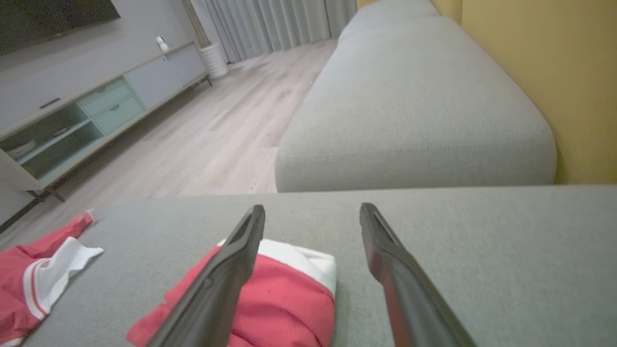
how much deeper in the frame is point column 255, row 46 than point column 537, row 251
Measure in inches.
Answer:
130.3 inches
how much deeper in the frame is the pale wood-plank floor near column 193, row 145 than point column 72, row 314
Measure in inches.
Answer:
52.9 inches
how much deeper in the frame is point column 229, row 67 than point column 480, row 319
Measure in inches.
Answer:
133.8 inches
how much deeper in the frame is point column 163, row 45 than point column 565, row 197
Measure in inches.
Answer:
92.5 inches
Estimate, in the real 3D scene, the distance from point column 163, row 45 to the pale wood-plank floor near column 193, row 145. Measure in inches.
Answer:
72.5 inches
